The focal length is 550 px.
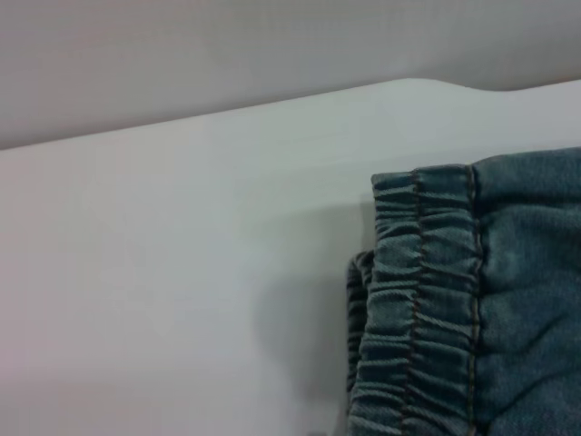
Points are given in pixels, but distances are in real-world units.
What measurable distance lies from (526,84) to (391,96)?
0.090m

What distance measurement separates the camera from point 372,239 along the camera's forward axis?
258mm

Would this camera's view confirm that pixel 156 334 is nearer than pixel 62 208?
Yes

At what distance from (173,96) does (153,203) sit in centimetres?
5.9

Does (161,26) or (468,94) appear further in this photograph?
(468,94)

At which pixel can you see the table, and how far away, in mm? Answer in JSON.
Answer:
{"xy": [182, 272], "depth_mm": 258}

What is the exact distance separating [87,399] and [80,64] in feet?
0.507

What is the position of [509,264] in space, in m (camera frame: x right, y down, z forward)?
(0.081, 0.016, 0.200)

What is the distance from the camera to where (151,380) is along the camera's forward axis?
0.233 m

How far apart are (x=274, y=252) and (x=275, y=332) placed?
0.040 metres

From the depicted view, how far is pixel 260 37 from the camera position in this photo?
0.888ft

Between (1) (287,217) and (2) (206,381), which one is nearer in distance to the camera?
(2) (206,381)

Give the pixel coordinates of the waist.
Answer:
(428, 300)

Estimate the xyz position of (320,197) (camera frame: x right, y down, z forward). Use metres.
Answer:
(0.018, -0.011, 0.273)

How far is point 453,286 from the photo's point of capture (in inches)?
7.83

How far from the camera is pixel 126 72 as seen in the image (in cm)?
27.7

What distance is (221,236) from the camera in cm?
26.7

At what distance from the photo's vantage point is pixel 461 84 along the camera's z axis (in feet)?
1.063

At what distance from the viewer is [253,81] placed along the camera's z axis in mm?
295
